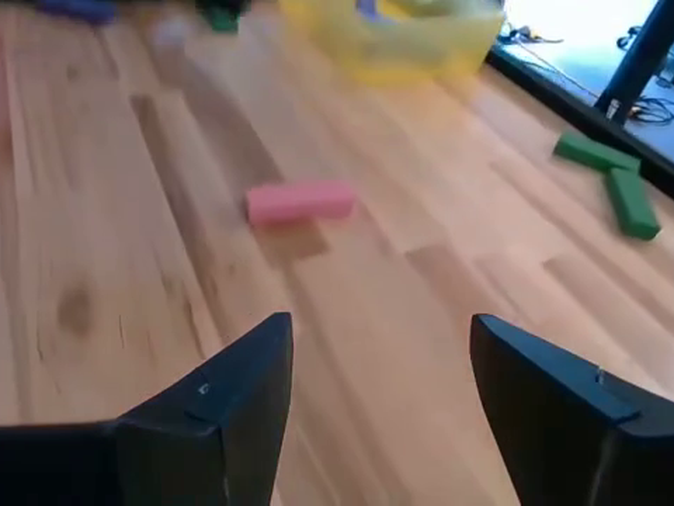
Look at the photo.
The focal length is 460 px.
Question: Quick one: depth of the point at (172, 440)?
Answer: Depth: 4.6 cm.

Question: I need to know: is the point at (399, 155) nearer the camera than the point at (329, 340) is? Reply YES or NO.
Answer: NO.

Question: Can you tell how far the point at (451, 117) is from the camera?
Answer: The camera is 45.2 cm from the point at (451, 117).

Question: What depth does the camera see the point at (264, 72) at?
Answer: About 46.5 cm.

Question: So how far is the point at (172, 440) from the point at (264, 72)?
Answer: roughly 46.9 cm

